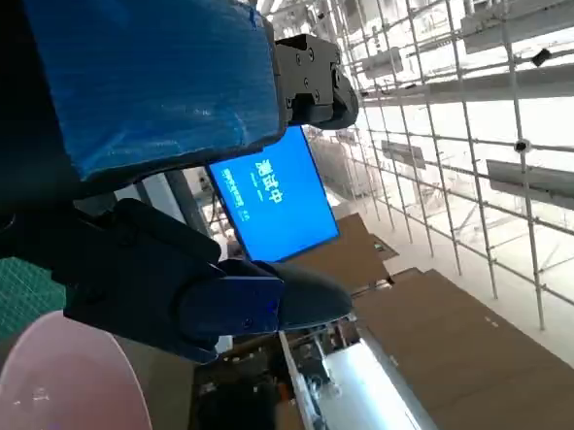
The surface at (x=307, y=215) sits 1.378 m from the camera.
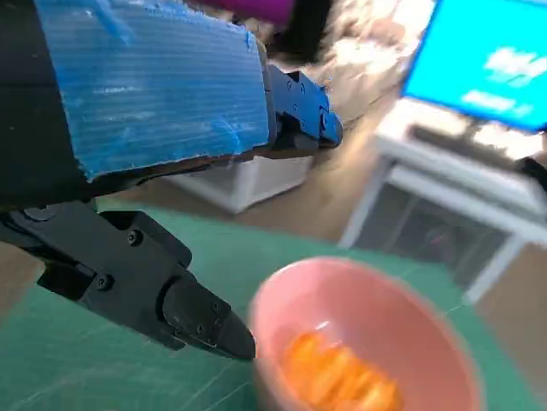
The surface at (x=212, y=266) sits 0.456 m from the camera.
